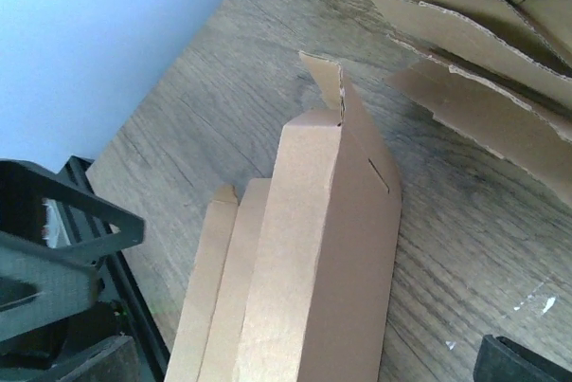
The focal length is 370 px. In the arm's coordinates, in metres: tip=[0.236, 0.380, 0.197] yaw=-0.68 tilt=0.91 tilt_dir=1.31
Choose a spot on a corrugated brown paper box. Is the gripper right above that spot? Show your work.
Corrugated brown paper box: at (306, 362)
Spot straight below the gripper: (433, 363)
Offset right in the image ≈ -0.028 m
Offset up in the image ≈ -0.001 m
Image right, in the arm's axes = (cos(yaw), sin(yaw)) = (cos(-0.68), sin(-0.68)) = (0.778, -0.629)
Image up, in the arm's axes = (-sin(yaw), cos(yaw)) = (0.629, 0.778)
Move = offset right × image right + offset up × image up = -0.028 × (0.778, -0.629) + (-0.001) × (0.629, 0.778) = (-0.022, 0.017) m
New position = tip + move = (0.236, 0.380) + (-0.022, 0.017) = (0.214, 0.397) m
Distance to move = √((-0.022)² + 0.017²) = 0.028 m
Lined up (within 0.02 m)? 0.028 ≥ 0.02, so no
